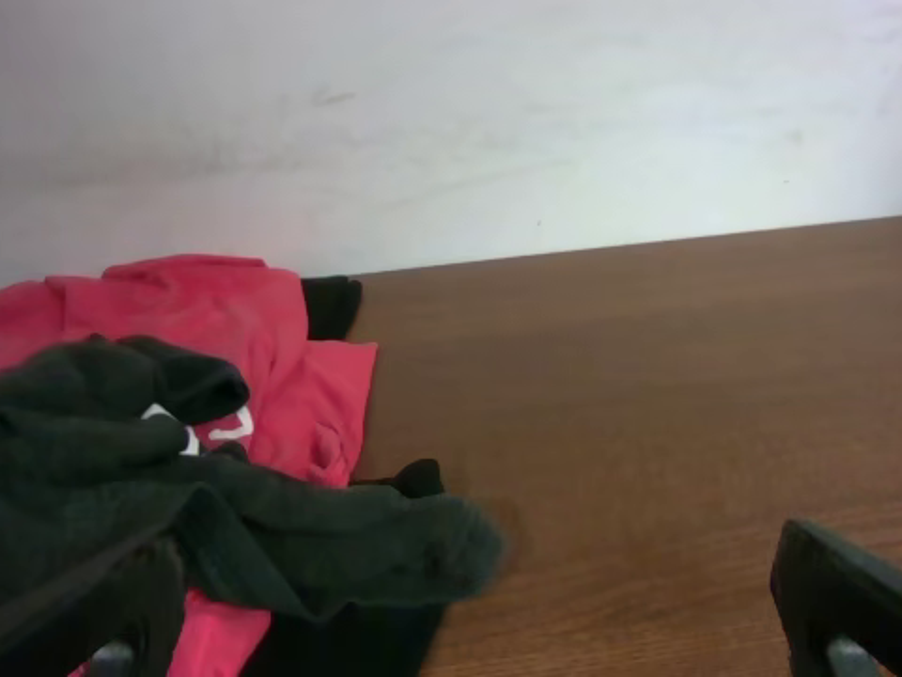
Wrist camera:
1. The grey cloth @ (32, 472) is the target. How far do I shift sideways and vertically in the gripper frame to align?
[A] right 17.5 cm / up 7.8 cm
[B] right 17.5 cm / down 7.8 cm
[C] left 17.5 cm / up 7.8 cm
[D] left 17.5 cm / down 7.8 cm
[D] left 17.5 cm / down 7.8 cm
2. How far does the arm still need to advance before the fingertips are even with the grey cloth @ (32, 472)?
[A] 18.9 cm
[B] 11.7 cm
[B] 11.7 cm
